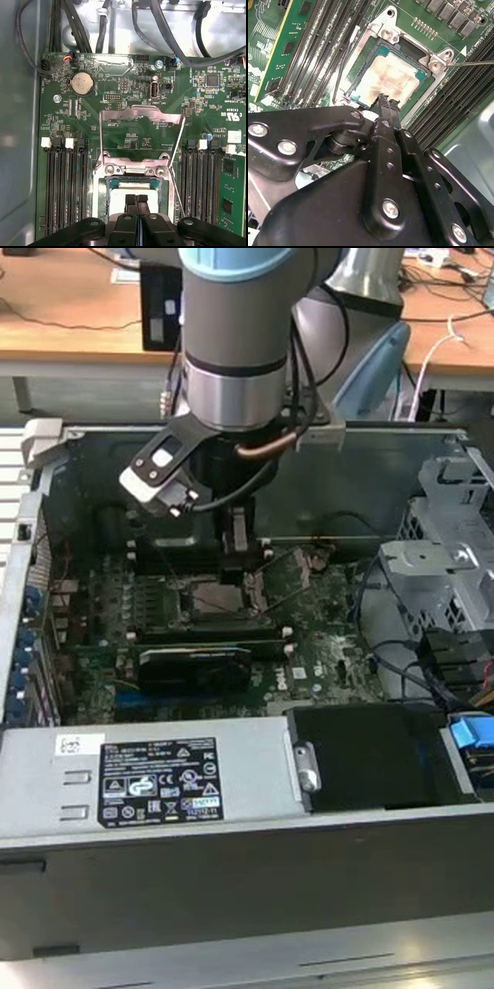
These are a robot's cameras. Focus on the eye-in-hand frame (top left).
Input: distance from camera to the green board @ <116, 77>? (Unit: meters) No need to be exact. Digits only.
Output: 0.19
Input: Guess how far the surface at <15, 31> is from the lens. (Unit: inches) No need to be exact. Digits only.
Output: 6
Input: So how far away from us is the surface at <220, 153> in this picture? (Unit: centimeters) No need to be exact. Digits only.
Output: 18
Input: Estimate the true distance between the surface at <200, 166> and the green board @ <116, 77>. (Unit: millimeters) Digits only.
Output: 114
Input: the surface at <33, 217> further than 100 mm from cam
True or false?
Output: true
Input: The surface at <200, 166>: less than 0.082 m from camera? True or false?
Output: false
